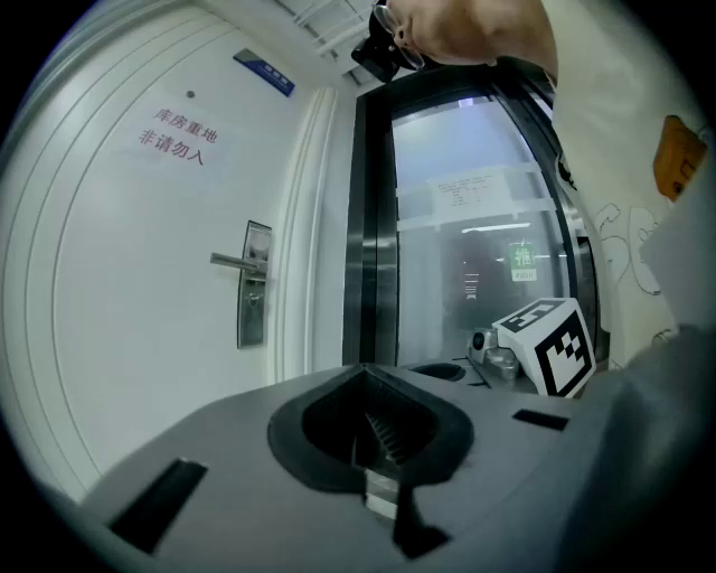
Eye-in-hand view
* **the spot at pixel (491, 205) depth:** 529mm.
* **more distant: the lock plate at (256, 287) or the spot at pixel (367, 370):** The lock plate at (256, 287).
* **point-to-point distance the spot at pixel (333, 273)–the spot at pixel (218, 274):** 373mm.
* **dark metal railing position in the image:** No dark metal railing in this image.
